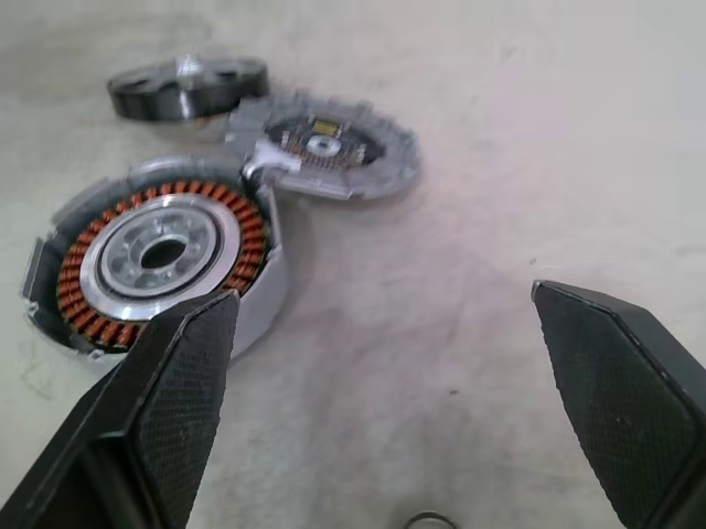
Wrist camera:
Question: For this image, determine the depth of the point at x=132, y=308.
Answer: Depth: 151 mm.

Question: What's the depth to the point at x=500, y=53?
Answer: It's roughly 289 mm from the lens.

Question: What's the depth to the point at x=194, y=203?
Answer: Roughly 180 mm from the viewpoint.

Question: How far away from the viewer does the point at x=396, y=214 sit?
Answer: Close to 204 mm.

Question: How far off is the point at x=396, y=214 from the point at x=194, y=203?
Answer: Looks like 89 mm.

